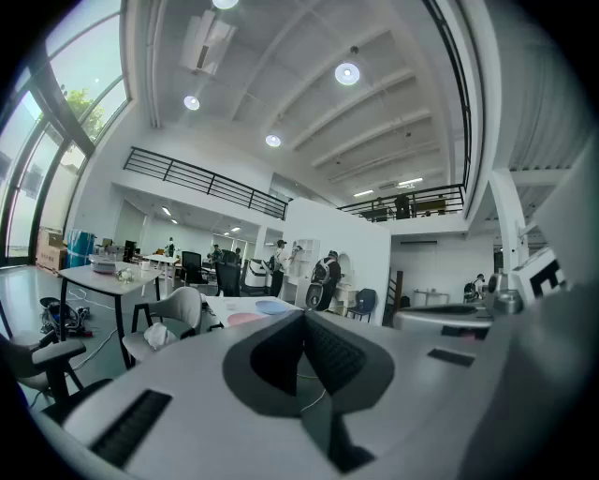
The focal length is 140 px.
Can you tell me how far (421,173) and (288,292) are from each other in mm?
7499

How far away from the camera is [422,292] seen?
3371 millimetres

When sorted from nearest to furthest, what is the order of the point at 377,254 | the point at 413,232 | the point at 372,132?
the point at 377,254
the point at 413,232
the point at 372,132

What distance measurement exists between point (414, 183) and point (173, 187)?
944.6cm

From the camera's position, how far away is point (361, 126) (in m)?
4.137

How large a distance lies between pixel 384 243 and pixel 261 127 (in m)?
6.059

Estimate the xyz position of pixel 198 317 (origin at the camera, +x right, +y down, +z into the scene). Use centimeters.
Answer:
(-65.2, 48.8, 73.9)

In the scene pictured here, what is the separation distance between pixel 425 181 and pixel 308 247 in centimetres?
635.6

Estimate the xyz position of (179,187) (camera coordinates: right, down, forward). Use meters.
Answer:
(-3.619, -1.631, 3.341)

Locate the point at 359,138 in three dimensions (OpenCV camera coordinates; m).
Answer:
(2.339, -4.036, 4.521)

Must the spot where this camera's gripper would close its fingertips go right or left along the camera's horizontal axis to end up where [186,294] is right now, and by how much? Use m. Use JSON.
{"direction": "left", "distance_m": 0.855}

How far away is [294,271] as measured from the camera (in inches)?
166.07

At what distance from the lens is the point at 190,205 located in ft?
11.877

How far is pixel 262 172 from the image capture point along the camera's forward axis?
5.246 metres

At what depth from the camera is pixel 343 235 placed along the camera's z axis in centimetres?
334.9

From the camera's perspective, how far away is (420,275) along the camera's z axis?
3.579 metres

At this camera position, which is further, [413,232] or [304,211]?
[304,211]

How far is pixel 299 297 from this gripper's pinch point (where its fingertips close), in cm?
351.8

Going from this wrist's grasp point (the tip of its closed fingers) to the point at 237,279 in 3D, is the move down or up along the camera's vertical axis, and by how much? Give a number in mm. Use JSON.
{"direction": "down", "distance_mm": 376}

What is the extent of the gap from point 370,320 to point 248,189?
539.3 cm

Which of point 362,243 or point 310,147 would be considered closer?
point 362,243

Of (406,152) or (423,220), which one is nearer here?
(423,220)

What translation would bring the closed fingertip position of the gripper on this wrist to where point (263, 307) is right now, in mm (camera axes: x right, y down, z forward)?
(-282, 447, 890)

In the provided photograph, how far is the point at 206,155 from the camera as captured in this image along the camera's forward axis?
3896mm

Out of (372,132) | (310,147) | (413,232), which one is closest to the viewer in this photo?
(413,232)

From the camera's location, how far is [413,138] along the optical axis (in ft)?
12.198

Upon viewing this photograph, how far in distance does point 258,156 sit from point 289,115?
6.471ft
